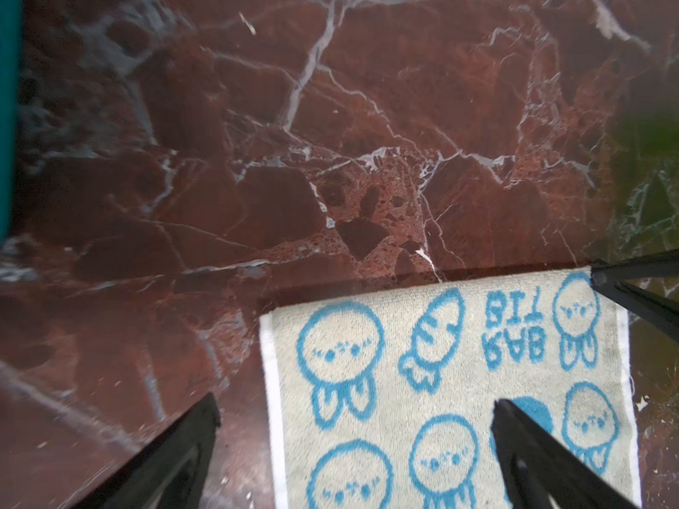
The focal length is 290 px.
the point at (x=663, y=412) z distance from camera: 8.9 in
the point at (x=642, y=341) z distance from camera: 8.8 in
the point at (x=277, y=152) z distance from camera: 6.4 in
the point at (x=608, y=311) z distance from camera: 8.1 in
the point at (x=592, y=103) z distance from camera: 8.5 in
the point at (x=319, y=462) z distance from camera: 6.4 in
